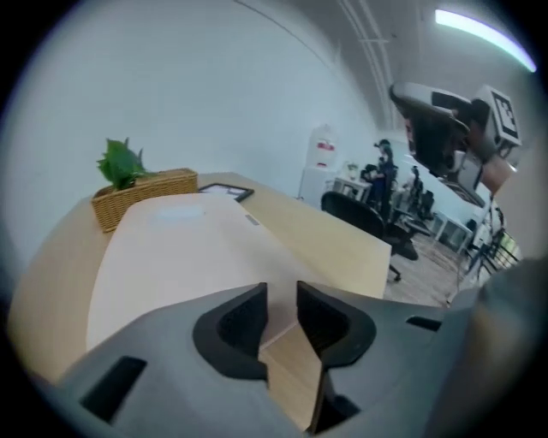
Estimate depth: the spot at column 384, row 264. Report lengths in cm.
Roughly 25.6 centimeters.
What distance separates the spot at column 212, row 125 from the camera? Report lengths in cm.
Somewhere near 66.2 centimeters.
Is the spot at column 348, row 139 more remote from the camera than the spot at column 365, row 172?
No
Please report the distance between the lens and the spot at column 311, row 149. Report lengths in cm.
133.4 centimeters or so.
